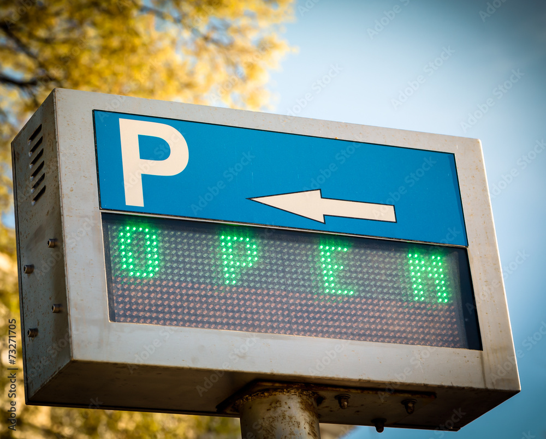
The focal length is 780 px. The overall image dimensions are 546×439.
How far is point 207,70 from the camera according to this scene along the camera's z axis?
24.9 feet

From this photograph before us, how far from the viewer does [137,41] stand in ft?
23.5

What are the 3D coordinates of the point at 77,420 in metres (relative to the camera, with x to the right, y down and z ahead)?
(-1.70, 1.75, 6.79)

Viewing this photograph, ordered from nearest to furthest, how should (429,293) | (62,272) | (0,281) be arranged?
(62,272) < (429,293) < (0,281)

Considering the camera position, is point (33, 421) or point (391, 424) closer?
point (391, 424)

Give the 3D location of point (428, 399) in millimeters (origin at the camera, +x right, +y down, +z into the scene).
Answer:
(567, 658, 2854)

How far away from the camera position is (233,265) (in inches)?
108

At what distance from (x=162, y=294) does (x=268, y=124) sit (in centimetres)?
83

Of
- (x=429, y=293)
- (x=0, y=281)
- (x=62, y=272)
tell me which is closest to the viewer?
(x=62, y=272)

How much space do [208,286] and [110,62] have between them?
486cm

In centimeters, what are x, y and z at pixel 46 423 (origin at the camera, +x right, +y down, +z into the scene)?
(-196, 176, 675)

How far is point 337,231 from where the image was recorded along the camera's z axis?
291 centimetres

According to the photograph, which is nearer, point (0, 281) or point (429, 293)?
point (429, 293)

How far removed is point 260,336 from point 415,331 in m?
0.62

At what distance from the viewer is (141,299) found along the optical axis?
8.37ft

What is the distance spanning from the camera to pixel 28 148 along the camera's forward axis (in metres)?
2.91

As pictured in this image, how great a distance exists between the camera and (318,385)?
2.72 m

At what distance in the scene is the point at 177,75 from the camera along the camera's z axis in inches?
293

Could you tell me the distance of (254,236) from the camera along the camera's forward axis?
2814mm

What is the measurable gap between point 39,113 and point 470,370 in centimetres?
184

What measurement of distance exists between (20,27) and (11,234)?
1.87 m

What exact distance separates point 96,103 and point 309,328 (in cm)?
111

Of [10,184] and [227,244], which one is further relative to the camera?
[10,184]
